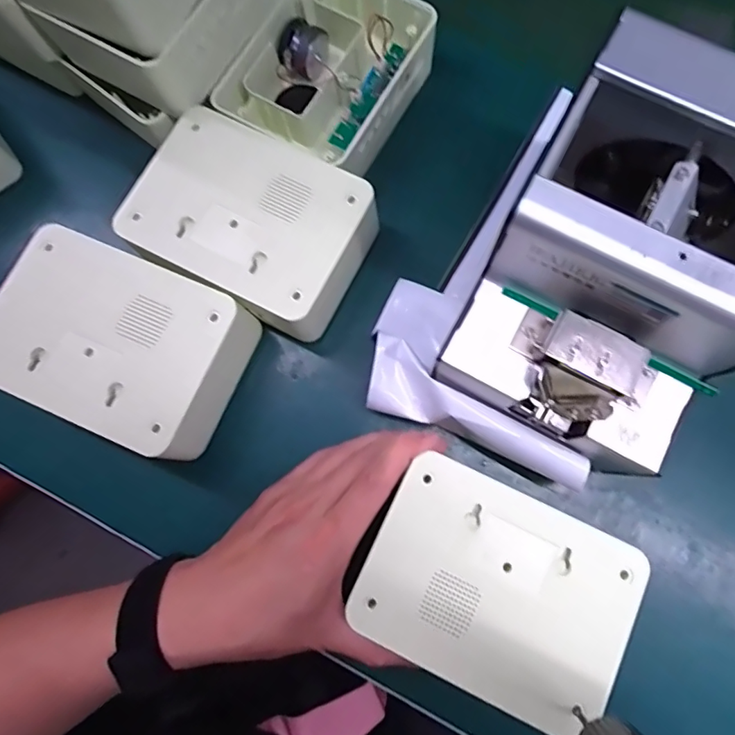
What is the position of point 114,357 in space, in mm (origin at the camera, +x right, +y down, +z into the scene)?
(-145, -6, 303)

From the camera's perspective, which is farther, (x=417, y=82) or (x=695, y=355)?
(x=417, y=82)

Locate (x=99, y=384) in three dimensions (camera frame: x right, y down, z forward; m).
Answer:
(-0.152, 0.009, 0.300)

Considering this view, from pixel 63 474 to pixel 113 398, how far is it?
0.064 m

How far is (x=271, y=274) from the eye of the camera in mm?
309

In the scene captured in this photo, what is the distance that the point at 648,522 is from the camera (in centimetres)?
32.2

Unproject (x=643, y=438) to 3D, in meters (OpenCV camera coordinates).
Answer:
(0.140, 0.036, 0.255)

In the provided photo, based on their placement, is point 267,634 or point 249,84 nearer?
point 267,634

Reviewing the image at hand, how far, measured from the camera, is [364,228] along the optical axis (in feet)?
1.072

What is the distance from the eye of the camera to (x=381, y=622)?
0.273m

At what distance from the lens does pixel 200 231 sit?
0.321 metres

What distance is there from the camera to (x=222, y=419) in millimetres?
352

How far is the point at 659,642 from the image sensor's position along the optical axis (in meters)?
0.308

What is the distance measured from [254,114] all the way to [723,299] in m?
0.313

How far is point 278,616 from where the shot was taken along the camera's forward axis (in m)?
0.271

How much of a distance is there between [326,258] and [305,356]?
0.077m

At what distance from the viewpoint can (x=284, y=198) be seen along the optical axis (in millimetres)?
320

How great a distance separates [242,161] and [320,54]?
117 millimetres

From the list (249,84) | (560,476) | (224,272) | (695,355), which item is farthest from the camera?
(249,84)

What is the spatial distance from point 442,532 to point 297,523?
0.079 meters

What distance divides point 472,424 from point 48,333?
0.255 metres

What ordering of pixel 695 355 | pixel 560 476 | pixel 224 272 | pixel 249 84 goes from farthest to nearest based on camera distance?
pixel 249 84, pixel 224 272, pixel 560 476, pixel 695 355

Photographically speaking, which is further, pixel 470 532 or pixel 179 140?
pixel 179 140
